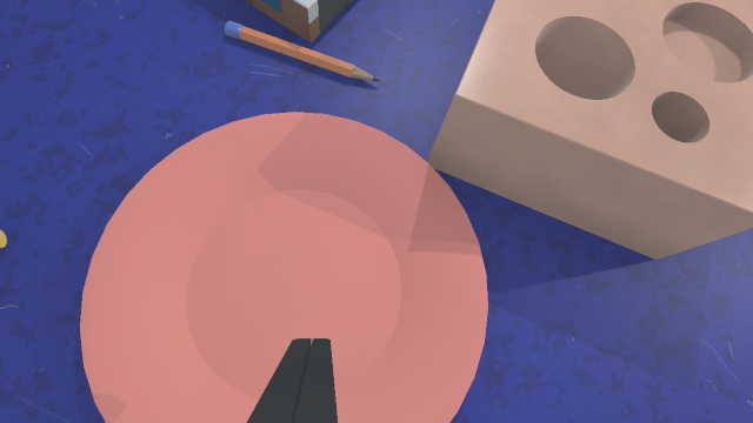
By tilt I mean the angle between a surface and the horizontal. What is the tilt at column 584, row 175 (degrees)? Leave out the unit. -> 90
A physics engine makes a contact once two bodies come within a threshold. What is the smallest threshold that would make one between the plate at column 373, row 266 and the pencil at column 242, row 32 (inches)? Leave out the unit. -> 1.5
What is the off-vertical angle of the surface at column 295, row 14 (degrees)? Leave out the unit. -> 0
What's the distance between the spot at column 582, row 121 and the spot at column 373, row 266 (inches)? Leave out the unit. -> 4.6
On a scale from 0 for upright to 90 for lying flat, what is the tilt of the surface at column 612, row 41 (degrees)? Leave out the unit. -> 0
